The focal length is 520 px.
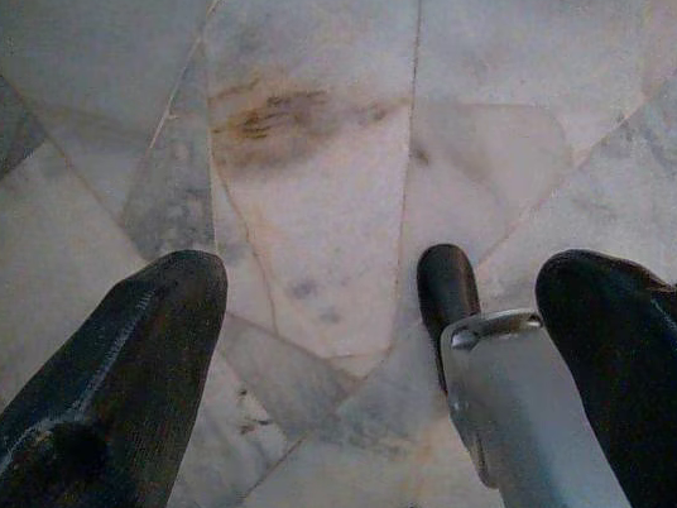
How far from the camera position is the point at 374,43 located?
631 mm

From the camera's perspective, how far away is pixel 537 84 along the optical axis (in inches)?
24.17

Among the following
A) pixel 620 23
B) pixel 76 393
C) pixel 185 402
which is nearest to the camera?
pixel 76 393

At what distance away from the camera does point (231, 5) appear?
64.7cm

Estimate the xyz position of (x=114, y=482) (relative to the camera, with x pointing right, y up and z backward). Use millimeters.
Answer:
(-27, -28, -63)

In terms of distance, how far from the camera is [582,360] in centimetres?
8.9

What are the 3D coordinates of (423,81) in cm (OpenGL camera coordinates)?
(10.6, 21.6, -62.7)

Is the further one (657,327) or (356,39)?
(356,39)

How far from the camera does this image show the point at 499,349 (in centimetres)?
28.7

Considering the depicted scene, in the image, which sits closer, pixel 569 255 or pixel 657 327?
pixel 657 327

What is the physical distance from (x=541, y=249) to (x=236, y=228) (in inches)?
15.20

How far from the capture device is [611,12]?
603mm

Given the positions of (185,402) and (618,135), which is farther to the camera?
(618,135)

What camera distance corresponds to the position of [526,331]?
0.978 feet

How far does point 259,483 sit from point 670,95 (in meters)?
0.71

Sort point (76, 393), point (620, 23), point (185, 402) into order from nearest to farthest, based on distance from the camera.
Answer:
point (76, 393), point (185, 402), point (620, 23)

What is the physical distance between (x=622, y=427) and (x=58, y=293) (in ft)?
2.46

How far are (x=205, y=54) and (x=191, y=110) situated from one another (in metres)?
0.07

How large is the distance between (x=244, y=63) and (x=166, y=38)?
110 mm

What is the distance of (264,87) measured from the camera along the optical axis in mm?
650

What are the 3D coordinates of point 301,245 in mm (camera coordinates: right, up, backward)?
(-48, 11, -656)

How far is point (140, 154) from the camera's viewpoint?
2.204 feet

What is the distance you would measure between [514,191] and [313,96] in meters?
0.28
